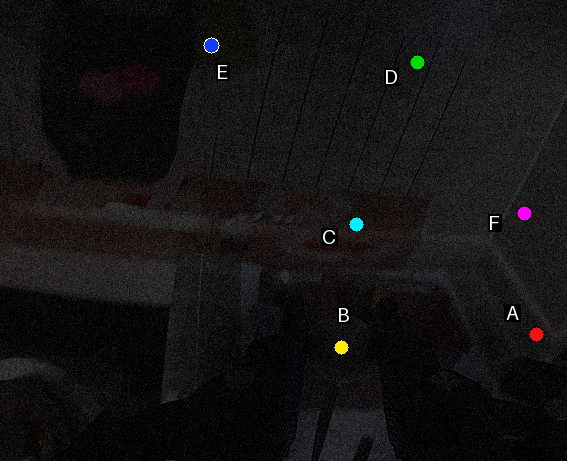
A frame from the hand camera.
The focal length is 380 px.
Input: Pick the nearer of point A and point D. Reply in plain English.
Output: The nearer one is point D.
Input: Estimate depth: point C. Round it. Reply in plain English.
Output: Close to 48 cm.
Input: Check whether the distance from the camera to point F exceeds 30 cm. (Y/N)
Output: Y
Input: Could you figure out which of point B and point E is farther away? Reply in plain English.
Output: Point E.
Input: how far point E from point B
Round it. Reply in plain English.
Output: Around 30 cm, point to point.
